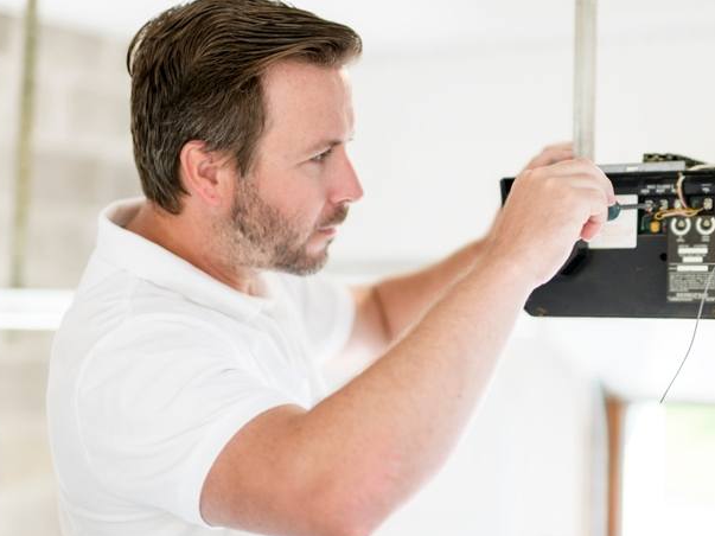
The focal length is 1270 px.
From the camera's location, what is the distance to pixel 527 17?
3282mm

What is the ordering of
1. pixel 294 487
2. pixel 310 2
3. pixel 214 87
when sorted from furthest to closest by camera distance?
pixel 310 2, pixel 214 87, pixel 294 487

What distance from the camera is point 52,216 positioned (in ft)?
12.9

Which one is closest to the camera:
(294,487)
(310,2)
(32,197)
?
(294,487)

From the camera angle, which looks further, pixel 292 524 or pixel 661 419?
pixel 661 419

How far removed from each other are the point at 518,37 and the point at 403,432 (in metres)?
2.48

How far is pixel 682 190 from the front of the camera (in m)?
1.21

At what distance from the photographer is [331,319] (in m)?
2.11

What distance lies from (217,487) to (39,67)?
111 inches

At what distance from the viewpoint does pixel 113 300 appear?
156 cm

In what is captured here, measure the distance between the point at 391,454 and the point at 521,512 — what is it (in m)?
2.60

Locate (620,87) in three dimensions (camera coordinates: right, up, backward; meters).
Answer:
(0.70, 0.48, -3.37)

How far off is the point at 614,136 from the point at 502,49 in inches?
18.3

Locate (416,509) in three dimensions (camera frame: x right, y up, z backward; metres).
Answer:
(0.18, -0.72, -3.79)

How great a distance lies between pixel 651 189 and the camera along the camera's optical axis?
4.07ft

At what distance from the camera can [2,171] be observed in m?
3.75

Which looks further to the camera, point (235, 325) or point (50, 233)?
point (50, 233)

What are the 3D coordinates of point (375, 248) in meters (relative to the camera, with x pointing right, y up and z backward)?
(0.05, 0.06, -3.87)

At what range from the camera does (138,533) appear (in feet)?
5.05

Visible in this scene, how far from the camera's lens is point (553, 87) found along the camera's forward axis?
3.53 meters

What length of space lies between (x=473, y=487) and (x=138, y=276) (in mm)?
2316

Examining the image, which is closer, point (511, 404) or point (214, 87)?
point (214, 87)

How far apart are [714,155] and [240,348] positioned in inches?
77.1
